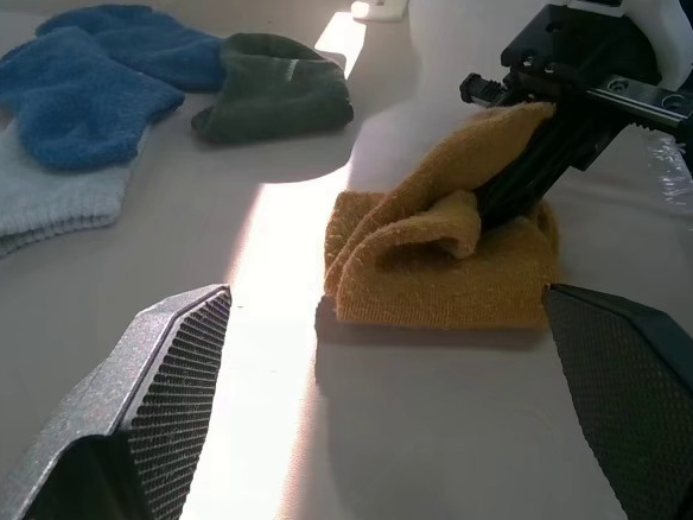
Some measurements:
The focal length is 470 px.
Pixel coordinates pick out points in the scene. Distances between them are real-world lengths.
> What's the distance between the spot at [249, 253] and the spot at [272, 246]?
1.0 cm
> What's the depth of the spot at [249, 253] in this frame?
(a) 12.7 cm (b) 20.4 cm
(b) 20.4 cm
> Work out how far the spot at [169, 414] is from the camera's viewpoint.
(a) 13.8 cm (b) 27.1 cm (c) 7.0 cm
(c) 7.0 cm
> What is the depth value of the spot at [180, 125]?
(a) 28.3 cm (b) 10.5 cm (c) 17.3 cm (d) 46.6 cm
(a) 28.3 cm
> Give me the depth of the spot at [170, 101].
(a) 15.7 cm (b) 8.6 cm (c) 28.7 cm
(c) 28.7 cm
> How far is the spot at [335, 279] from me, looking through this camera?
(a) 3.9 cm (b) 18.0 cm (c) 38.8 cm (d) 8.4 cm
(b) 18.0 cm
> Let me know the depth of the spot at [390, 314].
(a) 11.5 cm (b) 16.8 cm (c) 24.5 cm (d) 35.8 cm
(b) 16.8 cm
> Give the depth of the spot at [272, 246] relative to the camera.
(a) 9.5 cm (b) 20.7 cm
(b) 20.7 cm
